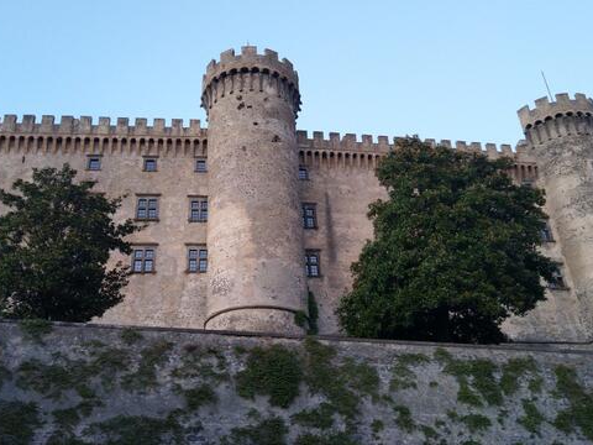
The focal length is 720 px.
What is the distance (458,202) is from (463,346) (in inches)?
322

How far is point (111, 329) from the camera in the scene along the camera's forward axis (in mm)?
21698

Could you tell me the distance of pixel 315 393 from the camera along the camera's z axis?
21254mm

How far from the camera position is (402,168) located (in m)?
33.1

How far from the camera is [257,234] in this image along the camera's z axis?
113 ft

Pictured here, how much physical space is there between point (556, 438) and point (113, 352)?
44.2 ft

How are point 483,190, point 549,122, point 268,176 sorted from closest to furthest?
point 483,190 → point 268,176 → point 549,122

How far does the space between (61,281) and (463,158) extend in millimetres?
18916

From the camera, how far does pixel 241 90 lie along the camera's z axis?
131ft

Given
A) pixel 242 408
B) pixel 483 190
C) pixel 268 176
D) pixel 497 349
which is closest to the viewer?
pixel 242 408

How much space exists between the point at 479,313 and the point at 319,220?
51.5 ft

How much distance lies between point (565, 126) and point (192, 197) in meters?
24.1

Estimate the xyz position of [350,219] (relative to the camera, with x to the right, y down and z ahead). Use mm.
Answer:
(3182, -184, 42558)

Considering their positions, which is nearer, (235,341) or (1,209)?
(235,341)

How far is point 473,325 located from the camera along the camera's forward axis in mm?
28789

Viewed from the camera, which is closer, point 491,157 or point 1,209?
point 1,209

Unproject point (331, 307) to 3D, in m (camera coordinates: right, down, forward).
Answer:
(1.89, 4.54, 38.53)

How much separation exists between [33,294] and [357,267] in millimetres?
13412

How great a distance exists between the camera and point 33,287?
2595 cm

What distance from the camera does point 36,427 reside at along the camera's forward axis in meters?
18.4

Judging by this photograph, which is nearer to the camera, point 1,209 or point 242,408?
point 242,408

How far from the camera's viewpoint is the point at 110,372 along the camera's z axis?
20.4 metres

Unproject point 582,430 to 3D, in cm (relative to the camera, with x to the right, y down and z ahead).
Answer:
(872, 635, 2206)
